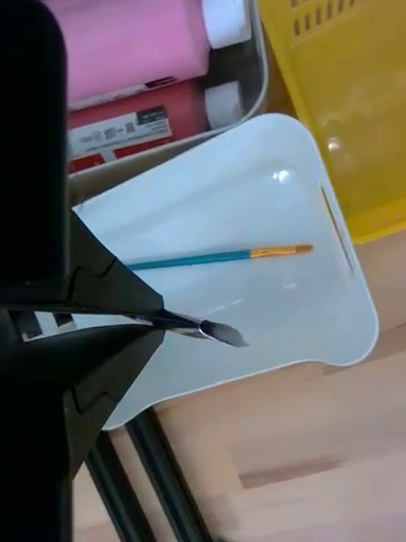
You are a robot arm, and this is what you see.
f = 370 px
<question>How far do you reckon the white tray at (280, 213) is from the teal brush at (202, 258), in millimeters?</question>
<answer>65 mm.</answer>
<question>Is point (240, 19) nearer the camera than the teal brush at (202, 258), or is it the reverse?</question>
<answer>Point (240, 19).</answer>
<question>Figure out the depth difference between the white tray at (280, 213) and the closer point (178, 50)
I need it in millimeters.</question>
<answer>61 mm.</answer>
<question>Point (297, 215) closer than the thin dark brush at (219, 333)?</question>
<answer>No.</answer>
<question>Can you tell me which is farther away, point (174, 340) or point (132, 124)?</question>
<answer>Point (174, 340).</answer>
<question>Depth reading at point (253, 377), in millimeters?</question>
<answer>287 mm.</answer>
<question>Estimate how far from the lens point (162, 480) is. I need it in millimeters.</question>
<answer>302 mm.</answer>
